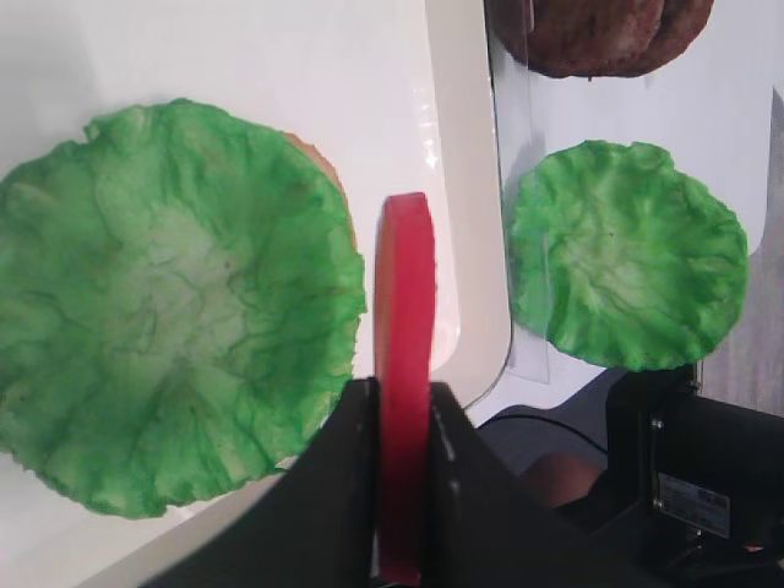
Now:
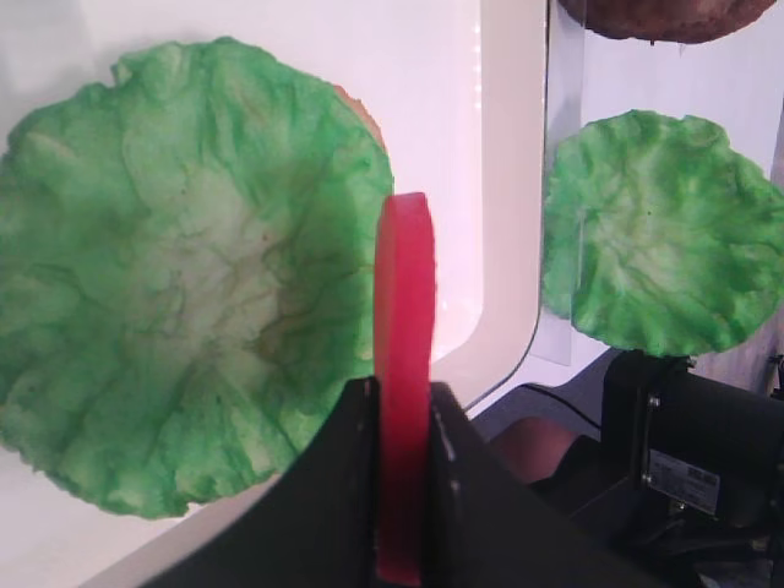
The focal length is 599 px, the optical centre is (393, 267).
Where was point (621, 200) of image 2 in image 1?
[585, 224]
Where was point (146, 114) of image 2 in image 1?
[114, 164]
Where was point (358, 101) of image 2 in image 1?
[311, 145]
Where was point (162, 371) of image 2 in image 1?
[138, 384]
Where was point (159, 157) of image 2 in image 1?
[128, 199]
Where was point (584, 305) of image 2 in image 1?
[563, 325]
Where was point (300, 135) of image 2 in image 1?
[256, 176]
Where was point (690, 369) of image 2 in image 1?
[695, 391]
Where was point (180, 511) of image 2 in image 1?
[160, 512]
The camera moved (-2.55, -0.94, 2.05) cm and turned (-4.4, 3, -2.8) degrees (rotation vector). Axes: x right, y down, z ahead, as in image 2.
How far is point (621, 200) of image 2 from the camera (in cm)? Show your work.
Same point in image 1: (585, 224)
Lens distortion: small
Without the rotation = (585, 224) rotated by (4.4, -3, 2.8) degrees = (555, 187)
Shift in x = 555 − 621 = -66 px
Pixels from centre = 555 − 393 = 162 px
Depth = (focal length × move right − pixels from centre × move ahead) / shift = (599 × (-2.55) − 162 × 2.05) / (-66) = (-1527.45 − 332.1) / (-66) = -1859.55 / (-66) = 28.2 cm
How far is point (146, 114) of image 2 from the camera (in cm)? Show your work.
Same point in image 1: (114, 164)
Lens distortion: small
Without the rotation = (114, 164) rotated by (4.4, -3, 2.8) degrees = (76, 97)
Shift in x = 76 − 146 = -70 px
Pixels from centre = 76 − 393 = -317 px
Depth = (focal length × move right − pixels from centre × move ahead) / shift = (599 × (-2.55) − (-317) × 2.05) / (-70) = (-1527.45 − (-649.85)) / (-70) = -877.6 / (-70) = 12.5 cm
